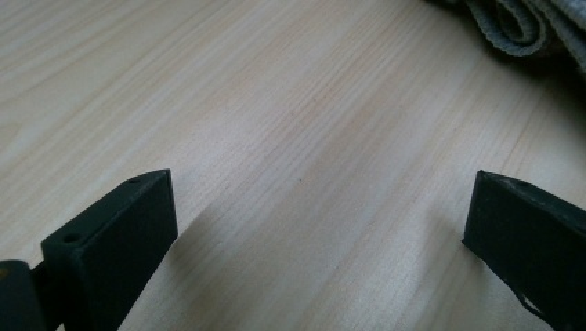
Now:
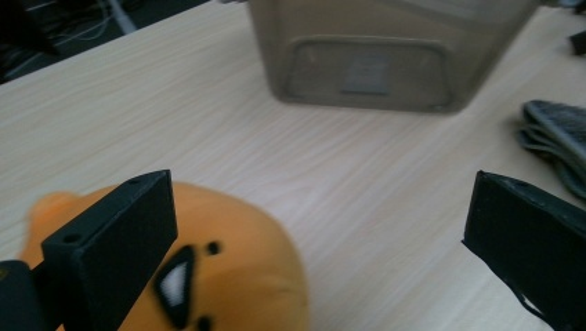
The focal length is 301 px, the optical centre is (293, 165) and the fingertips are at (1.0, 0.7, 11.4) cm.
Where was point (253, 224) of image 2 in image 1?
out of view
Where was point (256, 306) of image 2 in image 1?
out of view
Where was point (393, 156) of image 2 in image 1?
[194, 42]
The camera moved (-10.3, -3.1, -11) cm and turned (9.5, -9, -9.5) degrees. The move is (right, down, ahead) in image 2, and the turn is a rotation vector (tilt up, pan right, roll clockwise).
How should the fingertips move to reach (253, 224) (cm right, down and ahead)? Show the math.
Match in image 1: out of view, so can't triangulate
Estimated depth ~ 13.3 cm
Right of the camera = (x - centre x) * depth / focal length = (253 - 293) * 13.3 / 301 = -1.8 cm
Down from the camera = (y - centre y) * depth / focal length = (224 - 165) * 13.3 / 301 = 2.6 cm
From the fingertips = (right, down, depth) - fingertips = (-1.8, 2.6, 13.3) - (1.0, 0.7, 11.4) = (-2.8, 1.9, 1.9) cm
Between the fingers? no
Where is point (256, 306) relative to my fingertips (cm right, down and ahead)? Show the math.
Match in image 1: out of view, so can't triangulate
Estimated depth ~ 11.8 cm
Right of the camera = (x - centre x) * depth / focal length = (256 - 293) * 11.8 / 301 = -1.5 cm
Down from the camera = (y - centre y) * depth / focal length = (306 - 165) * 11.8 / 301 = 5.5 cm
From the fingertips = (right, down, depth) - fingertips = (-1.5, 5.5, 11.8) - (1.0, 0.7, 11.4) = (-2.5, 4.8, 0.4) cm
Between the fingers? no
